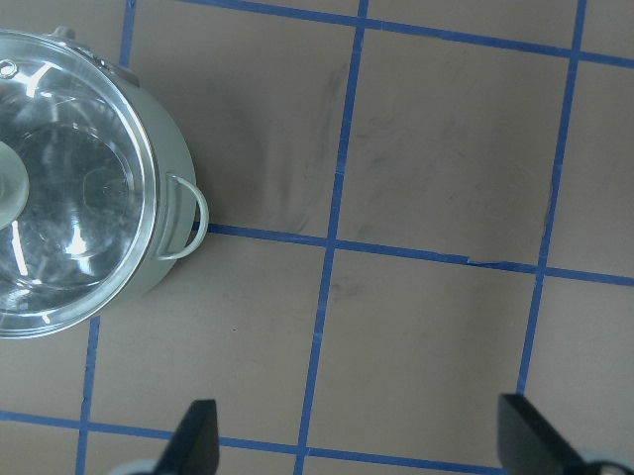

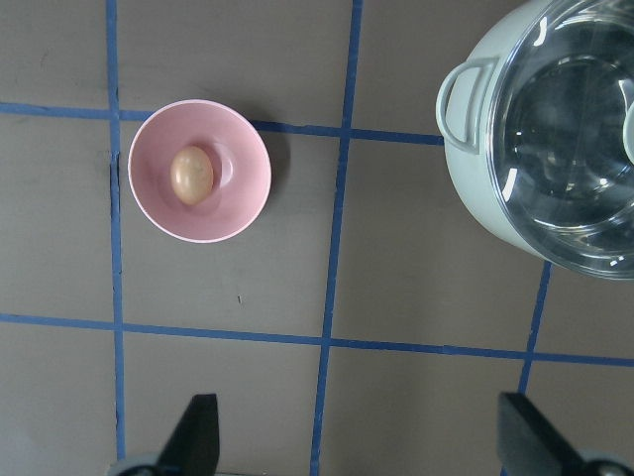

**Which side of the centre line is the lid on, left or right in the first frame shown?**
left

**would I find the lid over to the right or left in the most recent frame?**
right

